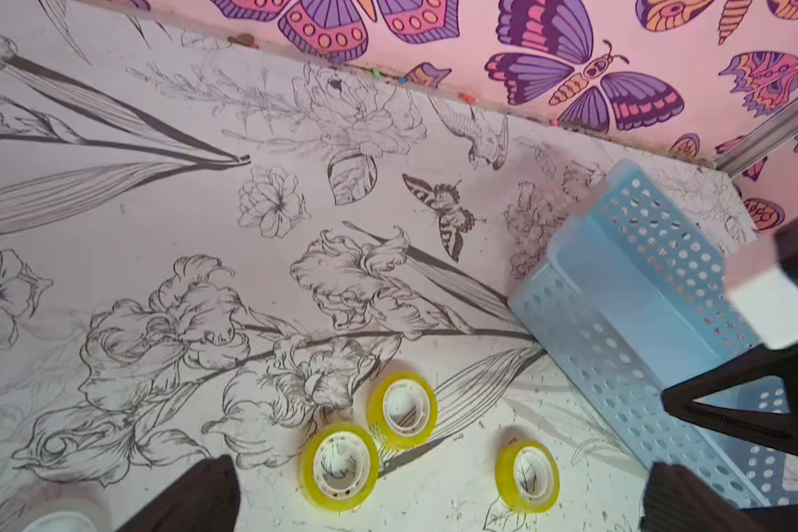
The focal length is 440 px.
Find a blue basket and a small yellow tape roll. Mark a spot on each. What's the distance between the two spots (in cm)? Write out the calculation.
Blue basket: pixel (623, 305), depth: about 48.1 cm
Small yellow tape roll: pixel (340, 452), depth: about 29.3 cm
Difference across the image: about 27.3 cm
Depth difference = 48.1 - 29.3 = 18.8 cm
Straight-line distance = sqrt(difference across the image^2 + depth difference^2) = sqrt(27.3^2 + 18.8^2) = 33.1 cm
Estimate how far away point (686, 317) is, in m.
0.484
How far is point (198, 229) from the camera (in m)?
0.323
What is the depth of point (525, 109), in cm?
60.4
